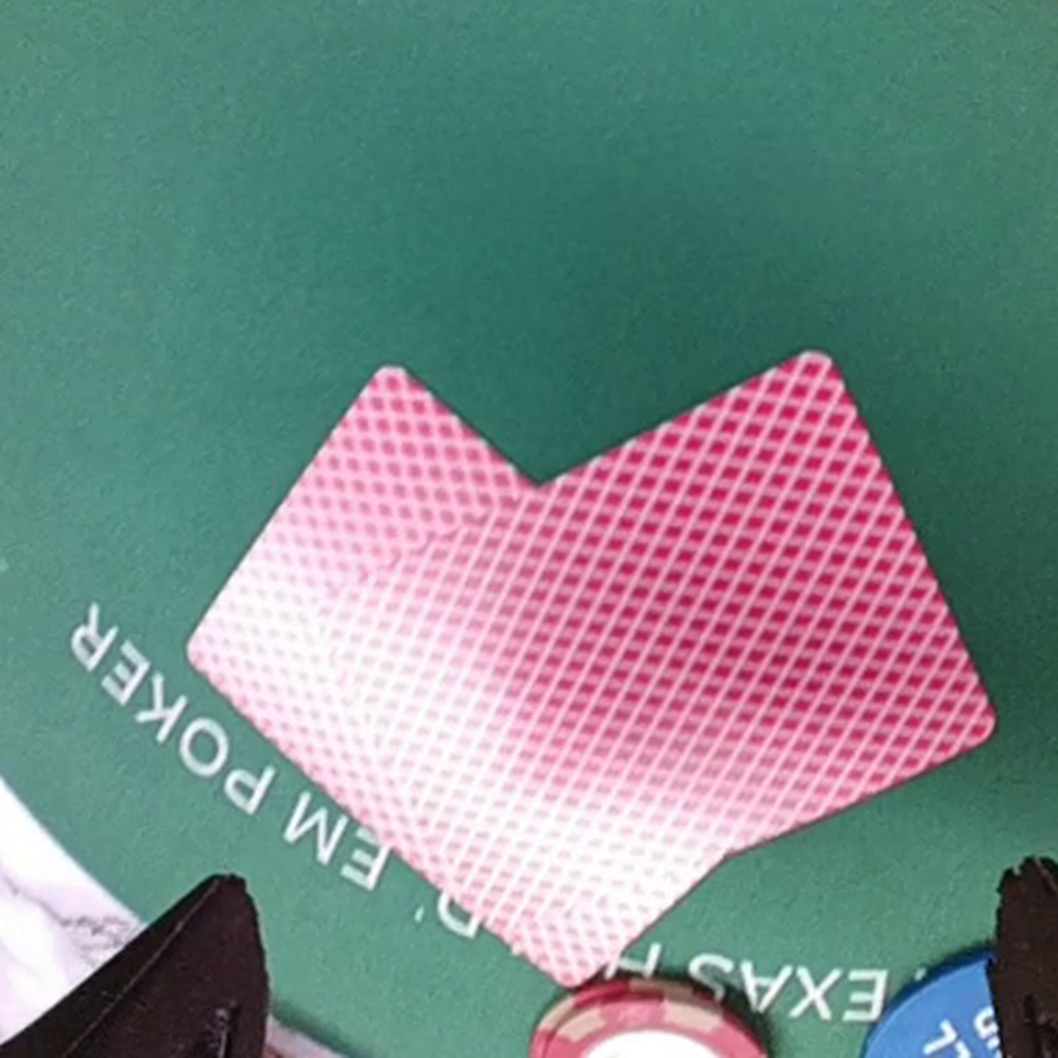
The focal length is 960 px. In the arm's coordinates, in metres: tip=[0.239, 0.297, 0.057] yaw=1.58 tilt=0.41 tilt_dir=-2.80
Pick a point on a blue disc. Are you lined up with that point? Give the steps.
Blue disc: at (937, 1056)
Spot straight below the gripper: (671, 776)
Offset right in the picture ≈ 0.046 m
Offset up in the picture ≈ -0.053 m
Picture right, in the arm's axes = (cos(yaw), sin(yaw)) = (cos(1.58), sin(1.58)) = (-0.009, 1.000)
Picture up, in the arm's axes = (-sin(yaw), cos(yaw)) = (-1.000, -0.009)
Move = offset right · picture right + offset up · picture up = 0.046 · (-0.009, 1.000) + (-0.053) · (-1.000, -0.009) = (0.053, 0.046) m
New position = tip + move = (0.239, 0.297) + (0.053, 0.046) = (0.292, 0.343) m
Length of the move = √(0.053² + 0.046²) = 0.070 m
Lined up (within 0.02 m)? 0.070 ≥ 0.02, so no
